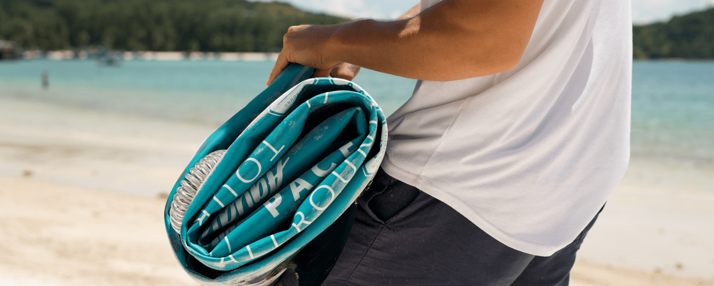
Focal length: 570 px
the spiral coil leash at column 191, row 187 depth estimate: 78.8 centimetres.
